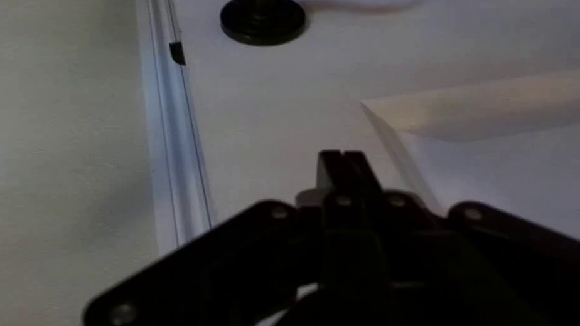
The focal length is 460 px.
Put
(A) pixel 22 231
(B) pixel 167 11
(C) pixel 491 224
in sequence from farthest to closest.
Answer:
(B) pixel 167 11 → (A) pixel 22 231 → (C) pixel 491 224

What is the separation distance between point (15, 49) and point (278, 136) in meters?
0.671

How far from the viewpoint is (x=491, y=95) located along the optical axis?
0.305 metres

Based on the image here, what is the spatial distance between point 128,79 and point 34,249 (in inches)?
10.36

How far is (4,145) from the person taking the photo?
0.590m

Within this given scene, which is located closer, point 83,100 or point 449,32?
point 449,32

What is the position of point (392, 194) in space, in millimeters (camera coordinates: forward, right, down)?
(133, 29, 9)

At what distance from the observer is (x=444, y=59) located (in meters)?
0.328

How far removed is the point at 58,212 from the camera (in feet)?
1.654

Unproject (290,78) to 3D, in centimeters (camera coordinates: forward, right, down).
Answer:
(30.6, 0.0, -5.7)

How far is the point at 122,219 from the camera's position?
0.486 metres

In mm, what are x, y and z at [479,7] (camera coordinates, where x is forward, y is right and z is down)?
(379, 153, -126)

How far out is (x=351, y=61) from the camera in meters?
0.321

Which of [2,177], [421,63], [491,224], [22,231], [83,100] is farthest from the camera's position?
[83,100]

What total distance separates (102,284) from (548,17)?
45.5 centimetres

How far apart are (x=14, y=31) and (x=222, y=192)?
0.736 metres

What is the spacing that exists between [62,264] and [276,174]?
0.325 meters

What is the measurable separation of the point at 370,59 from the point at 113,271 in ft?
1.039

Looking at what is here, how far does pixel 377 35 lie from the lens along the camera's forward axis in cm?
34.5

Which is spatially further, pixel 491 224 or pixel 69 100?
pixel 69 100

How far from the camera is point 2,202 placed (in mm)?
527

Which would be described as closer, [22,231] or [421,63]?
[421,63]

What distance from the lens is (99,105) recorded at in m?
0.608
